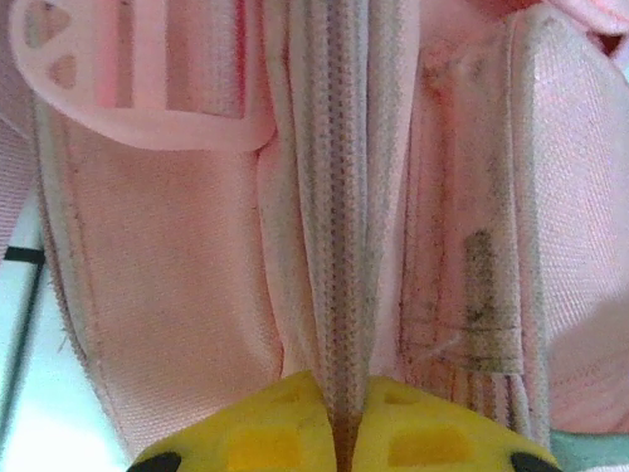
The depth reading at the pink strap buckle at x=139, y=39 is 80mm.
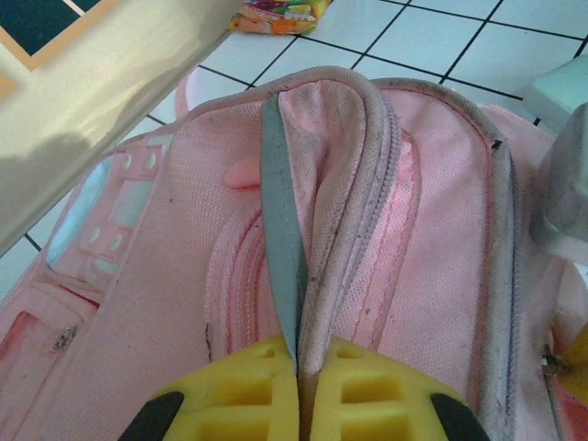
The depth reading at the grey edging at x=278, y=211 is 99mm.
